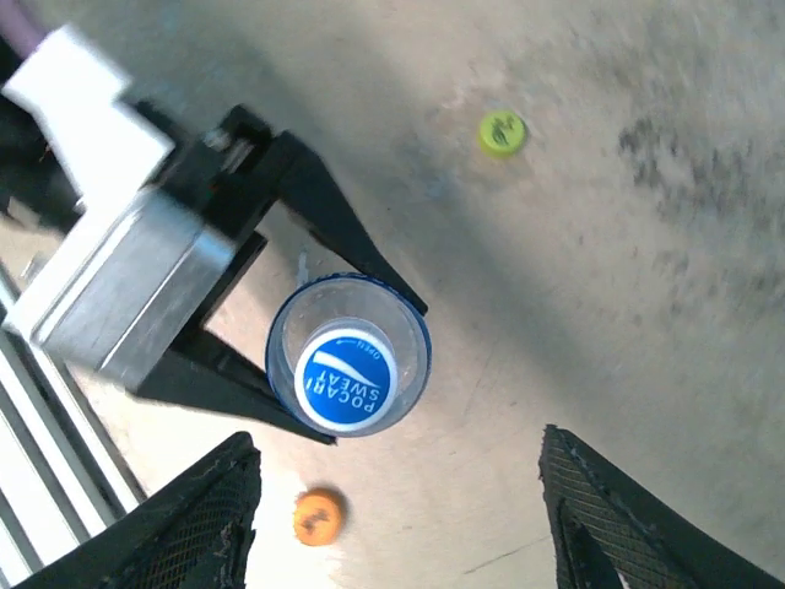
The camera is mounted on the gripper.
- I'd like to know the width of the lime cap seen at (502, 130). Answer in millimeters. Answer in a sentence.
- The lime cap seen at (502, 130) is approximately 31 millimeters in width.
- What's the grasp width for the orange cap seen at (317, 517), in millimeters? Answer in a sentence.
- The orange cap seen at (317, 517) has a width of 29 millimeters.
- Figure out whether the orange cap seen at (317, 517) or the blue cap seen at (345, 379) is nearer the camera. Answer in a sentence.
- Between the blue cap seen at (345, 379) and the orange cap seen at (317, 517), the one closer to the camera is the blue cap.
- What distance is the lime cap seen at (502, 130) from the camera at, in millimeters? Answer in a sentence.
- The range from the camera to the lime cap seen at (502, 130) is 314 millimeters.
- Give me the direct distance from the orange cap seen at (317, 517) to the lime cap seen at (502, 130). Answer in millimeters. Answer in a sentence.
- Going straight from the orange cap seen at (317, 517) to the lime cap seen at (502, 130) covers 264 millimeters.
